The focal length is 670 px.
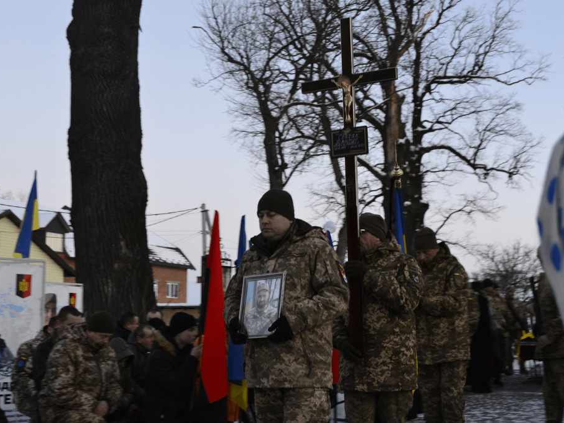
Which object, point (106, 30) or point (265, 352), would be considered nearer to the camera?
point (265, 352)

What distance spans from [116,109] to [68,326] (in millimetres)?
3732

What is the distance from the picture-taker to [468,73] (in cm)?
2087

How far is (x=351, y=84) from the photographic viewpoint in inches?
234

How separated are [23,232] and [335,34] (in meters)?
9.59

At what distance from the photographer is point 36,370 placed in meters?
6.42

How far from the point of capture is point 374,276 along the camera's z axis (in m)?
4.95

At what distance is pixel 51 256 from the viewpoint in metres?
36.0

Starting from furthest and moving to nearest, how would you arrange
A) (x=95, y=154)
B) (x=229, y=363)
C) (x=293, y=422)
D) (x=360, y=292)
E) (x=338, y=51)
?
(x=338, y=51)
(x=95, y=154)
(x=229, y=363)
(x=360, y=292)
(x=293, y=422)

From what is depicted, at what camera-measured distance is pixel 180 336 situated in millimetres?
5948

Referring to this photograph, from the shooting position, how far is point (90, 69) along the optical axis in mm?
9029

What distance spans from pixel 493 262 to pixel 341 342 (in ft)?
156

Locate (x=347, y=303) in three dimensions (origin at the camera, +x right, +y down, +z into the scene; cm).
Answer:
(41, 58, 423)

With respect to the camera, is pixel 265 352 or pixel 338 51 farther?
pixel 338 51

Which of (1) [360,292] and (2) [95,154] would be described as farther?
(2) [95,154]

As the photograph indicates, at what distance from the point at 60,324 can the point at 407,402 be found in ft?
12.2

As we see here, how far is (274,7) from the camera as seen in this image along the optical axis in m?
17.6

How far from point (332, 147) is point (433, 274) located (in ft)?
5.38

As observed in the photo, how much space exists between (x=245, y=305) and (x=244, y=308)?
0.7 inches

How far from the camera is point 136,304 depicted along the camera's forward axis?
877cm

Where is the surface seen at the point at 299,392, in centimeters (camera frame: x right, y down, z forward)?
(10, 109, 405)

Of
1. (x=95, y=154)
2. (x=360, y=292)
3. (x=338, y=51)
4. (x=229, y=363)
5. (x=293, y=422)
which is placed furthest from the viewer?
(x=338, y=51)

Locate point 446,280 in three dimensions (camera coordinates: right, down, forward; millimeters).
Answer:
(1499, 628, 6187)
